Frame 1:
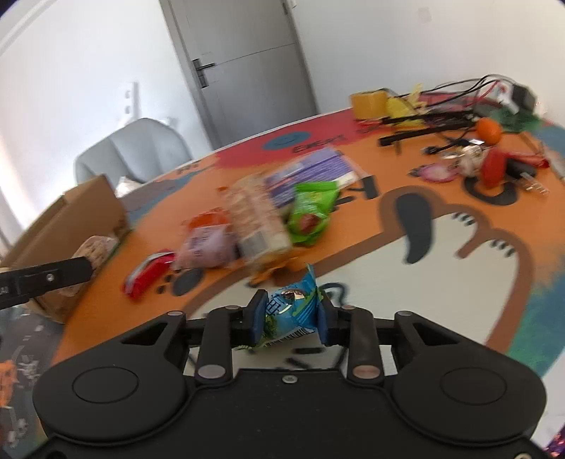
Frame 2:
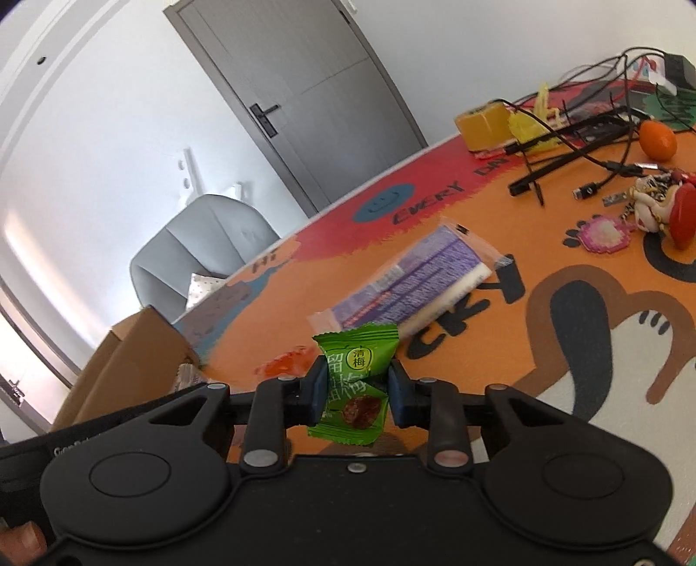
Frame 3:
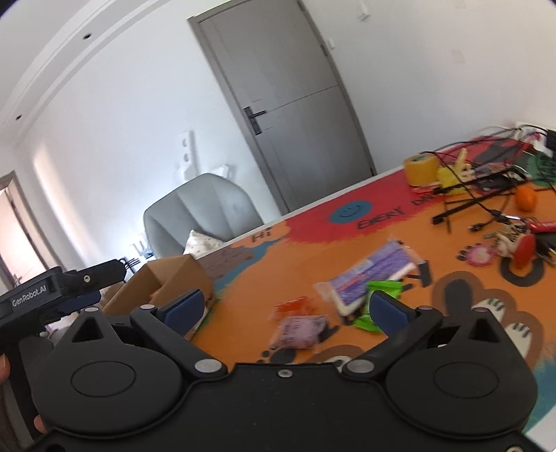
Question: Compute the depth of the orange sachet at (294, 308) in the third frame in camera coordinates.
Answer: 32.7 centimeters.

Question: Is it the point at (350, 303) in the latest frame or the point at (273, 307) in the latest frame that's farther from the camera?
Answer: The point at (273, 307) in the latest frame.

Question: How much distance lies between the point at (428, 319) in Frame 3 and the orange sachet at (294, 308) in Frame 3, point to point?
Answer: 26.3 centimeters.

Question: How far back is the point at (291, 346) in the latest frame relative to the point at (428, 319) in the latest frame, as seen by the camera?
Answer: 20.7 centimeters.

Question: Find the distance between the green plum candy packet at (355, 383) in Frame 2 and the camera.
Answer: 13.0 centimeters.

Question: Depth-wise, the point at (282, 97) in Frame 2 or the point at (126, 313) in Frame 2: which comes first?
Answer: The point at (282, 97) in Frame 2.

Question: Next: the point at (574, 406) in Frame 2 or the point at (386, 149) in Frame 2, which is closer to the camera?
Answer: The point at (574, 406) in Frame 2.

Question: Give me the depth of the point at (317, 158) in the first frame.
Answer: 27.3 centimeters.

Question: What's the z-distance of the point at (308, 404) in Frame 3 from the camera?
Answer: 4.5 centimeters.

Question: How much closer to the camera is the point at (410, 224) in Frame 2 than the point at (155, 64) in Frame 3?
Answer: 124.9 centimeters.

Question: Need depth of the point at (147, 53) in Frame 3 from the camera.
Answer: 154.2 centimeters.

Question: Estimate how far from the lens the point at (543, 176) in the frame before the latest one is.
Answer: 27.6 centimeters.

